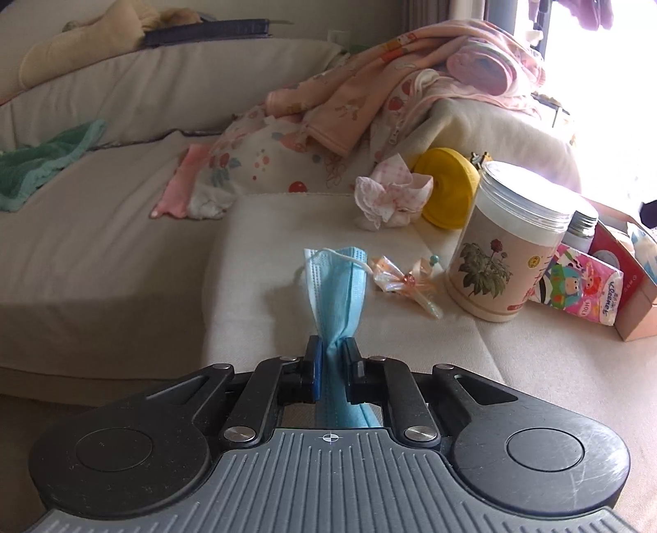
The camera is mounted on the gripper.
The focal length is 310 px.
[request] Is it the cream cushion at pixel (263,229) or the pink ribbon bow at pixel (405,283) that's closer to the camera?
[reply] The pink ribbon bow
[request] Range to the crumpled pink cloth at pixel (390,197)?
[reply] 269 mm
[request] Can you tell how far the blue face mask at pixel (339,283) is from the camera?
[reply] 184 mm
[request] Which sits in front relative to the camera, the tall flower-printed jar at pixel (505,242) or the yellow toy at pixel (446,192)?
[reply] The tall flower-printed jar
